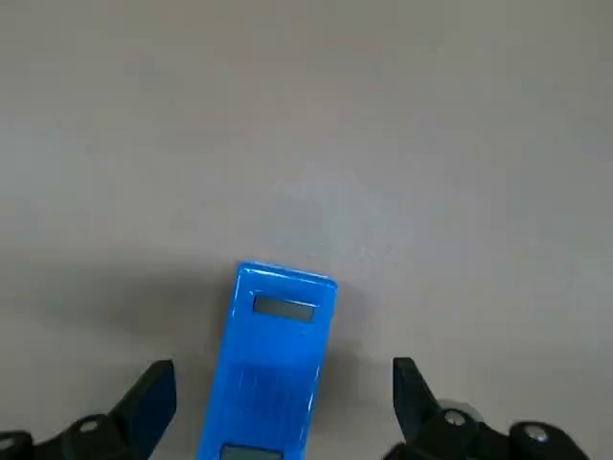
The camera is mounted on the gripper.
Query: Please report the distance between the lens and the surface at (526, 170).
Result: approx. 23 cm
Query: For the surface at (377, 272) and the blue rectangular eraser at pixel (273, 359), whose distance to the camera is larger?
Result: the surface at (377, 272)
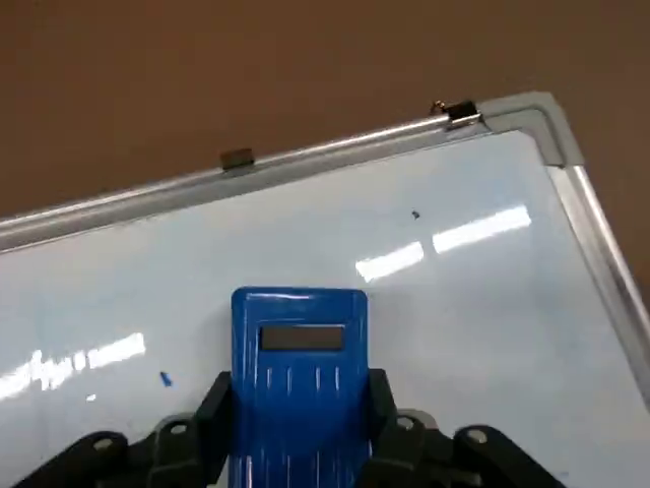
Query: Please report the distance between the lens and the blue eraser at pixel (301, 351).
Result: approx. 14 cm
Query: For the surface at (102, 383) and the surface at (367, 85), whose distance to the camera is larger?
Result: the surface at (367, 85)
